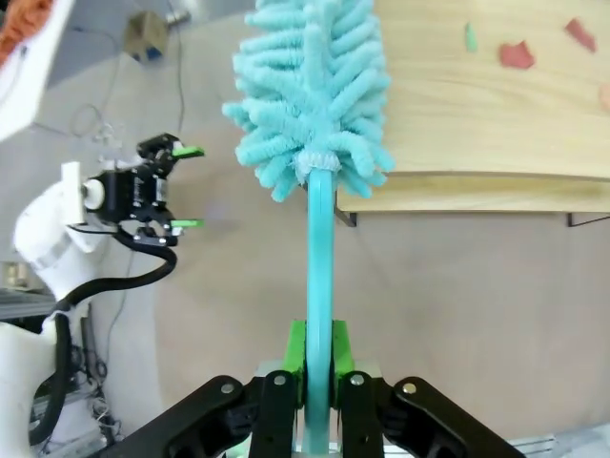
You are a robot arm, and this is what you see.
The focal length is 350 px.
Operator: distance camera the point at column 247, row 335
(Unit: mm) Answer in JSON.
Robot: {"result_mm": 635}
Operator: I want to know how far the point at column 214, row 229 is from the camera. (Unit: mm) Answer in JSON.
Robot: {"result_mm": 672}
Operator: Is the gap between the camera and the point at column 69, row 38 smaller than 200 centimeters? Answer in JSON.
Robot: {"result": true}
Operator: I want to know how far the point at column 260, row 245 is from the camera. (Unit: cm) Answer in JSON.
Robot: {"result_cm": 63.2}
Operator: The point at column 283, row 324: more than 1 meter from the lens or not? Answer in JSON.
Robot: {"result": false}
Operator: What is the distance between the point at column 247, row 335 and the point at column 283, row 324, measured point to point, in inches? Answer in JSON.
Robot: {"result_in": 3.2}
